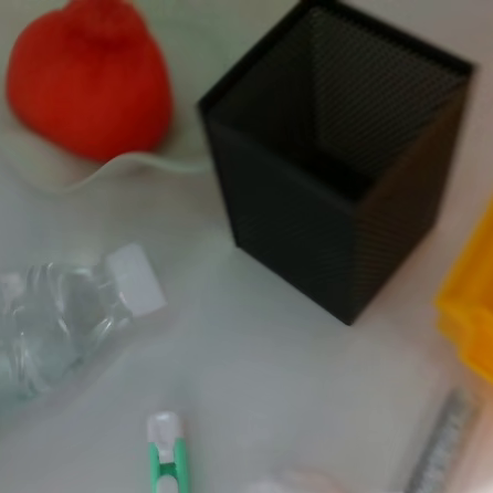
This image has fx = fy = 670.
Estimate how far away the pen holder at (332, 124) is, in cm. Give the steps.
Physical span: about 12.1 cm
Edges: (251, 253), (409, 35)
Span in pixels = sqrt((409 - 251)^2 + (253 - 35)^2) = 269 px
Distance = focal length * physical span / span in pixels = 670 * 12.1 / 269 = 30.1 cm
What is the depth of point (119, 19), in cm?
35.3
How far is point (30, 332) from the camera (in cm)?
28.4
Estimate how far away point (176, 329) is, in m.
0.32
